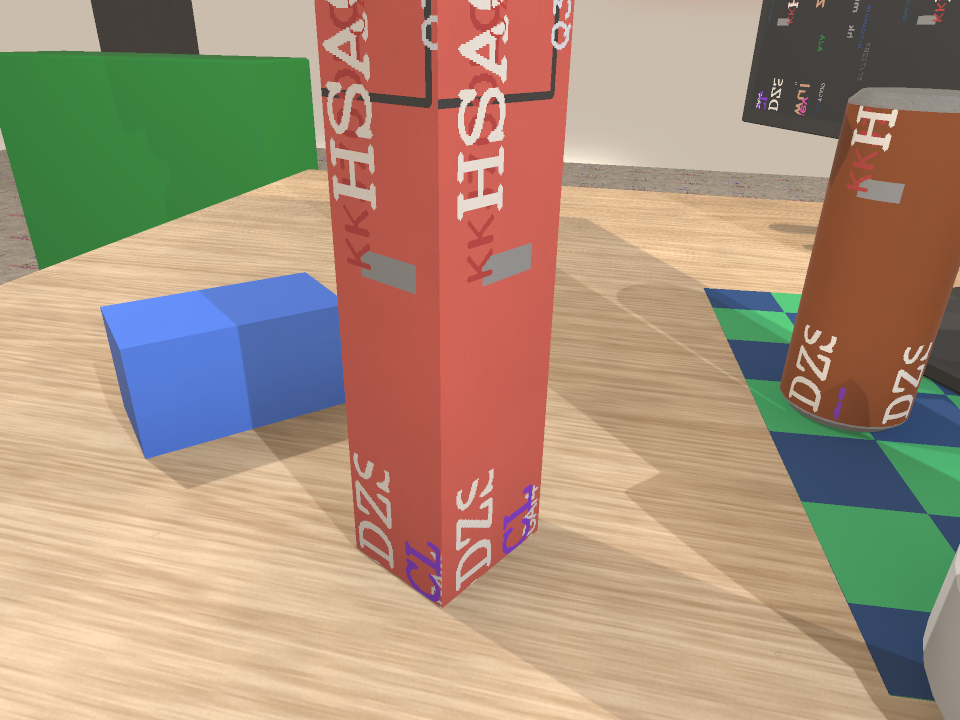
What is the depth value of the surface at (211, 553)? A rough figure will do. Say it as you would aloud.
Twenty-two centimetres.
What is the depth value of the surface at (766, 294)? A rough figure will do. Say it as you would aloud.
Forty-four centimetres.
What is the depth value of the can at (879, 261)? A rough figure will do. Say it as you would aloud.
Twenty-six centimetres.
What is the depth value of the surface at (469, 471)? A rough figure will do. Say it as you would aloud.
Eighteen centimetres.
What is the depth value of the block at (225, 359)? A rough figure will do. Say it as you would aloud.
Twenty-six centimetres.
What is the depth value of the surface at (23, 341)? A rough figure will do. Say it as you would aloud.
Thirty-six centimetres.
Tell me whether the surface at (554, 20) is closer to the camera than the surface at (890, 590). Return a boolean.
True
